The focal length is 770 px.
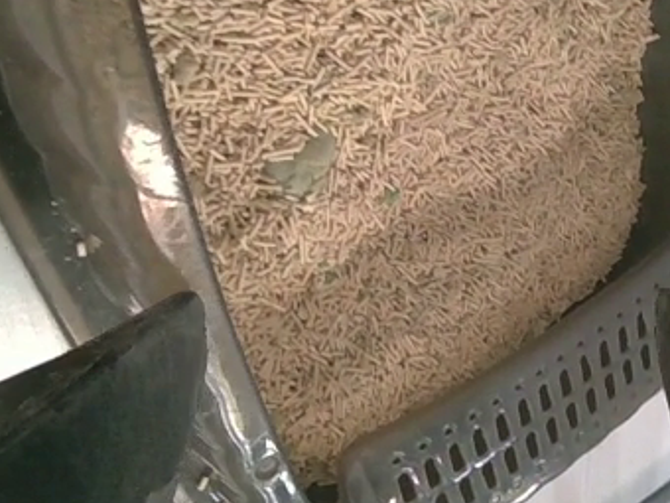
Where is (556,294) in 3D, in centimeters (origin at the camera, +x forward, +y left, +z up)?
(32.7, -9.7, -1.9)

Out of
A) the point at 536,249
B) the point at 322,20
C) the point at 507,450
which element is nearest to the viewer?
the point at 322,20

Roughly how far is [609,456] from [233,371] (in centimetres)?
33.2

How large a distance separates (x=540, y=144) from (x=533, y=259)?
1.88 inches

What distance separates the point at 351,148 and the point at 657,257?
0.400 ft

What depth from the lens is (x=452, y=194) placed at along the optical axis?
0.908ft

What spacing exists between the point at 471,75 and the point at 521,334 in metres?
0.118

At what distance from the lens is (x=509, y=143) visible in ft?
0.927

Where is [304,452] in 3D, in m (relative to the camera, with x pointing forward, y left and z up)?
(0.272, 0.010, -0.069)

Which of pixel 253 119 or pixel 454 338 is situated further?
pixel 454 338

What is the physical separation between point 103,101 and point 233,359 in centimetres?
7.1

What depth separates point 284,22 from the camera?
0.215 meters

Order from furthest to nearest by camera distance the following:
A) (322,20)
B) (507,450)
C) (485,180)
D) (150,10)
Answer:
1. (485,180)
2. (507,450)
3. (322,20)
4. (150,10)

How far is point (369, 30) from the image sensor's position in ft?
0.766

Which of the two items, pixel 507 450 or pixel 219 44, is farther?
pixel 507 450

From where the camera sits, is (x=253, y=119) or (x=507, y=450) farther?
(x=507, y=450)

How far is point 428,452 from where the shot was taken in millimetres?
238

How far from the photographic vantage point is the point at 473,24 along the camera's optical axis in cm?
25.5

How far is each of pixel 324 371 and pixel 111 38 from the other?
0.526ft

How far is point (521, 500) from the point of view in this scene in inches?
10.54

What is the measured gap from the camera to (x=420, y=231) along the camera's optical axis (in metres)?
0.275

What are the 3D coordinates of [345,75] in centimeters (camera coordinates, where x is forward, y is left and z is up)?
(23.6, -0.4, 5.4)

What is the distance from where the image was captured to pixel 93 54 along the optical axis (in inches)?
4.97
